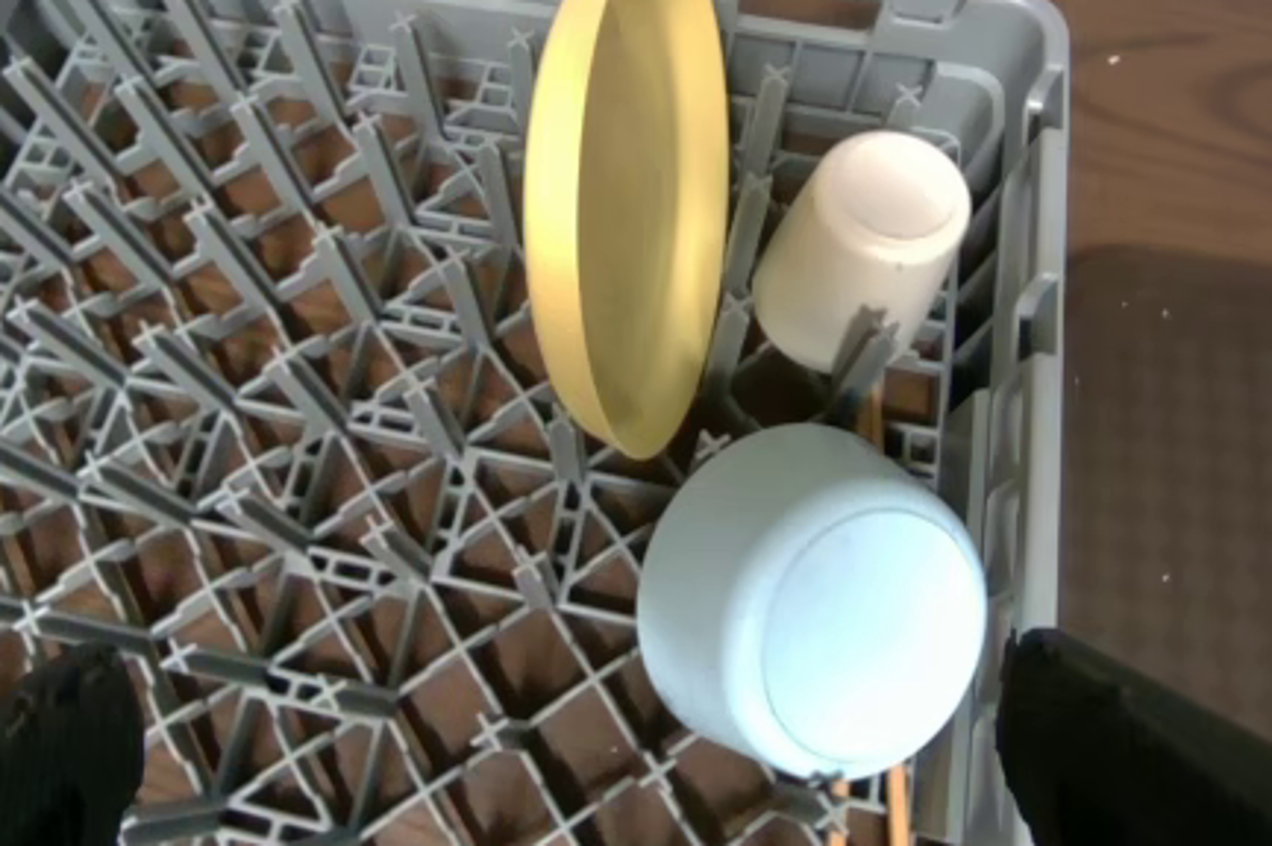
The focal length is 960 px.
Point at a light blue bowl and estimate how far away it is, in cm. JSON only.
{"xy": [815, 600], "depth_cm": 28.7}
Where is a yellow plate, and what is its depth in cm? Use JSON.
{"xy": [633, 171], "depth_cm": 37.9}
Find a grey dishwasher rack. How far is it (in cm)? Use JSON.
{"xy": [51, 262], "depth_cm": 46.1}
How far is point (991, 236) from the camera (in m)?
0.41
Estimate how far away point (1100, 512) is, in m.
0.40
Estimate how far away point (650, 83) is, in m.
0.38
